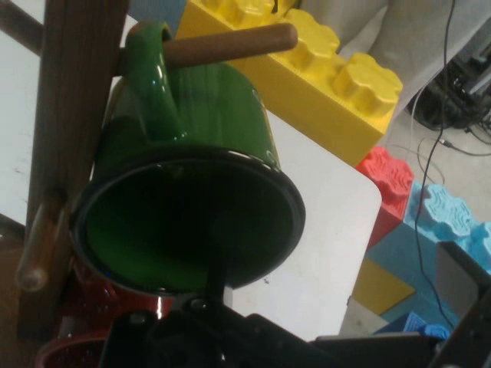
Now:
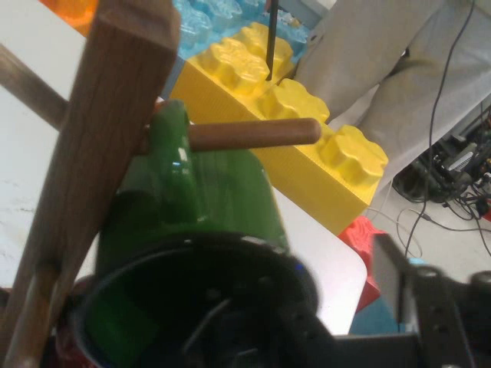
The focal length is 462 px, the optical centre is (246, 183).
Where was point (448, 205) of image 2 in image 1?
[470, 130]
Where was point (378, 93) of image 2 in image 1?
[389, 15]
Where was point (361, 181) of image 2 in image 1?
[376, 110]
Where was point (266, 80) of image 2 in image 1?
[272, 12]
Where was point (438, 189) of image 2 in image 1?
[459, 115]
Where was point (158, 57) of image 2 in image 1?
out of view
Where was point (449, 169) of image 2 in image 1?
[470, 92]
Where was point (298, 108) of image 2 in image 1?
[307, 39]
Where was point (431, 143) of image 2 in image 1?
[446, 62]
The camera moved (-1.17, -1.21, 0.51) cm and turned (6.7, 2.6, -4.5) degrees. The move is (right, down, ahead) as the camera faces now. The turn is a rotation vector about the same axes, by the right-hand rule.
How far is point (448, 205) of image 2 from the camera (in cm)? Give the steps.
In image 1: (470, 130)
Lens distortion: small
Corrected for the turn = (470, 130) rotated by (-6.7, -2.6, 4.5) degrees = (445, 201)
Parallax in y = 201 - 205 = -4 px, too small to triangulate
Depth by eye ≈ 196.5 cm
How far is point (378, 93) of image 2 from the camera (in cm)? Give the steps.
In image 1: (389, 15)
Lens distortion: small
Corrected for the turn = (389, 15) rotated by (-6.7, -2.6, 4.5) degrees = (372, 86)
Parallax in y = 86 - 93 = -7 px, too small to triangulate
Depth by eye ≈ 93.4 cm
